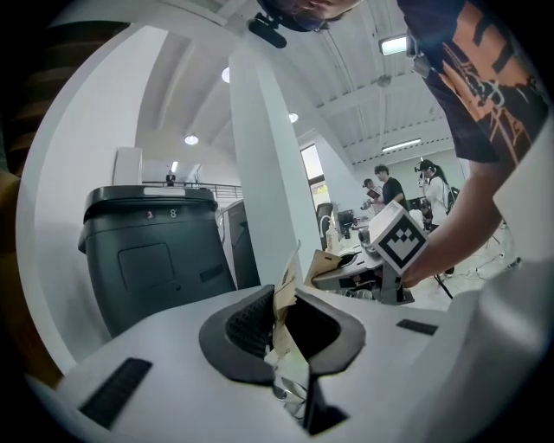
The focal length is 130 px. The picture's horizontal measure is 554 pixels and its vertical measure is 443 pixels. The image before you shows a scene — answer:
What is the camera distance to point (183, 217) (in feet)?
1.36

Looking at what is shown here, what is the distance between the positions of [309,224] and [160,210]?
54.1 centimetres

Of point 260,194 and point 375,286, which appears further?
point 260,194

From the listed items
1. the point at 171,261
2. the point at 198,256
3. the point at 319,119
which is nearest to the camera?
the point at 171,261

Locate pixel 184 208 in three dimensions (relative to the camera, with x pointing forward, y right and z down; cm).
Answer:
(42.0, -34.1, -4.1)

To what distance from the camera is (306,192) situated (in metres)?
0.55

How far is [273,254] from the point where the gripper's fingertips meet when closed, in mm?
405

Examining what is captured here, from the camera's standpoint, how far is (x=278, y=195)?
458 millimetres

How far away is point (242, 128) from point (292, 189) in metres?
0.41

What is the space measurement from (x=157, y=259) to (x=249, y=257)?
0.53 meters

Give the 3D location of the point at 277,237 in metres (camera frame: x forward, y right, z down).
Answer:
(0.480, -0.001, 0.065)

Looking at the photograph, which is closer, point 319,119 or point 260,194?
point 260,194

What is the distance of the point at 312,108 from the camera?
1.57 meters

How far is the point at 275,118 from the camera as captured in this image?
1.589 feet

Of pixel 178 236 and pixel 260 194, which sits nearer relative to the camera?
pixel 178 236

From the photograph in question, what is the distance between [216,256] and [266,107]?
664mm

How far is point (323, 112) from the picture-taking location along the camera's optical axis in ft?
5.85

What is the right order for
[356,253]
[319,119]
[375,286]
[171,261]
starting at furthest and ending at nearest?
[319,119], [171,261], [356,253], [375,286]

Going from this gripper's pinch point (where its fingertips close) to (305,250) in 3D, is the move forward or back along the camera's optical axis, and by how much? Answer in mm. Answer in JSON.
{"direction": "forward", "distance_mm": 350}

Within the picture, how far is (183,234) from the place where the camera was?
0.40 m

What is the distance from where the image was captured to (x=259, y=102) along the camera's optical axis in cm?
46.8

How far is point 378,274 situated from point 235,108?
905 millimetres

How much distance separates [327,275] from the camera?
0.20m

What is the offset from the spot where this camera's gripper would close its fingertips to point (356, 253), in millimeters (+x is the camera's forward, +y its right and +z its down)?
(87, 124, 4)

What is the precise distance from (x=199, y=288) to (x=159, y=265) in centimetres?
16.3

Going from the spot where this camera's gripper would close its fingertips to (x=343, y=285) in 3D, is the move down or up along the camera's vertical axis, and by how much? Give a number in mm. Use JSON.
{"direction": "down", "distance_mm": 46}

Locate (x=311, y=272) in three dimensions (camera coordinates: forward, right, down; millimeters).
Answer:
(211, 57, 91)
